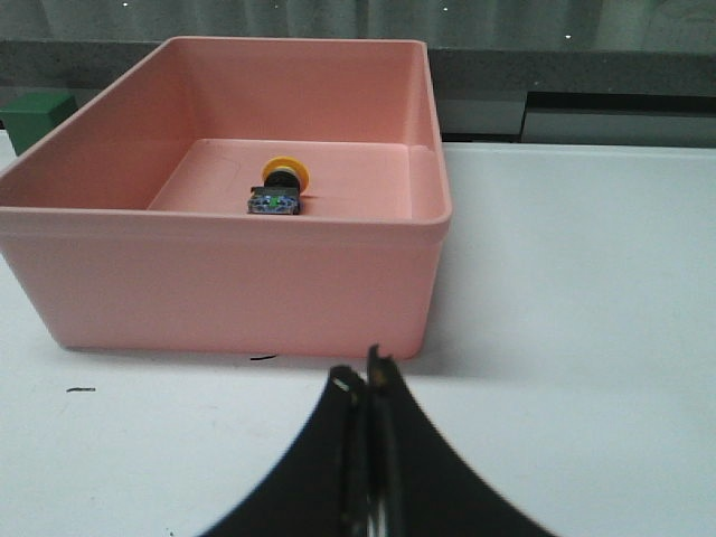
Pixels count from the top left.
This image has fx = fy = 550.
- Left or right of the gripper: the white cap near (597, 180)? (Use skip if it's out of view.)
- skip
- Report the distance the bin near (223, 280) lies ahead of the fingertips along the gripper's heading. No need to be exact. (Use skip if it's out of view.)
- Roughly 16 cm ahead of the tips.
